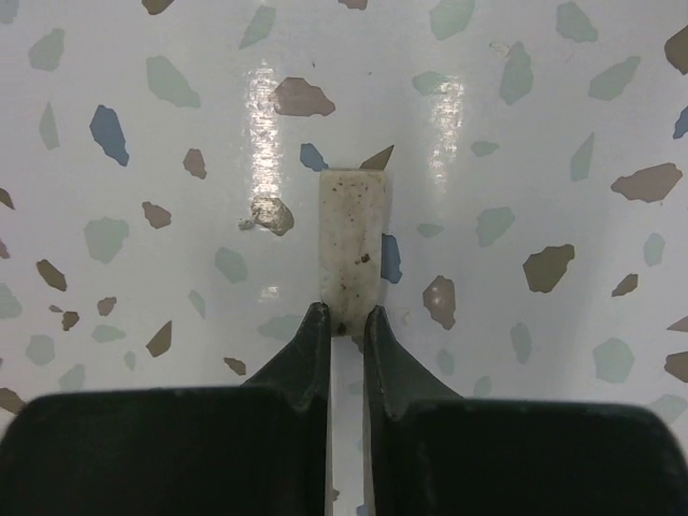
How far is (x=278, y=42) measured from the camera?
0.13m

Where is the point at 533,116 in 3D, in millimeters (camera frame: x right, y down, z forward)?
(57, -47, 132)

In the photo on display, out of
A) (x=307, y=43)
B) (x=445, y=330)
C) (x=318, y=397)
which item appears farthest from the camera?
(x=445, y=330)

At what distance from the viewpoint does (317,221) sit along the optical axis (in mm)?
147

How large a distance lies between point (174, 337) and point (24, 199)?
0.07 metres

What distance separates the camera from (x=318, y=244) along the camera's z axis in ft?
0.49

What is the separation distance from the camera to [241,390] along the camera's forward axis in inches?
1.32

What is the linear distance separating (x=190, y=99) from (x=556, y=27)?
11.5 centimetres

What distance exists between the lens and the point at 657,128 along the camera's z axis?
0.13 metres

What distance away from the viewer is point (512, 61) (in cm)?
12.8

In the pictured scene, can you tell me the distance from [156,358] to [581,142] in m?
0.17

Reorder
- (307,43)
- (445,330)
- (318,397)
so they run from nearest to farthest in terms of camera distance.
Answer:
(318,397) < (307,43) < (445,330)

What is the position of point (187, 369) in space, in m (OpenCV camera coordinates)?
(-0.067, 0.042, 0.170)

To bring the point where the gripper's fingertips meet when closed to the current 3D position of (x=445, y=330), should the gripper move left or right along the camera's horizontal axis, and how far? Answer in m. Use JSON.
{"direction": "right", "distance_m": 0.036}

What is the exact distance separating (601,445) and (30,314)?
200mm

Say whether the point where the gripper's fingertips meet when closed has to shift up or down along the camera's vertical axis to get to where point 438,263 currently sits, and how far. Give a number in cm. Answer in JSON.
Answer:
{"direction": "up", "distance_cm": 1.8}

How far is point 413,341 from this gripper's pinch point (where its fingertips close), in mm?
29

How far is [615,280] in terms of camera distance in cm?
14.7

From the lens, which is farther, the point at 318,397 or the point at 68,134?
the point at 68,134

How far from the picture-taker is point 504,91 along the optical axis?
0.428 feet

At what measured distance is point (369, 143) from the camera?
138mm

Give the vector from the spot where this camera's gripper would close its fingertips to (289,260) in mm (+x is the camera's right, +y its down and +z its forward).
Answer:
(-21, -19, 3)

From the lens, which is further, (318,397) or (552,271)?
(552,271)

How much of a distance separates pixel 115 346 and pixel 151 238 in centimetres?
5.1

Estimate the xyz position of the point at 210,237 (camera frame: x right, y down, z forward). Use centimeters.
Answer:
(-5.1, -1.0, 15.2)

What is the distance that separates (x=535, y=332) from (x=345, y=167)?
0.09 metres
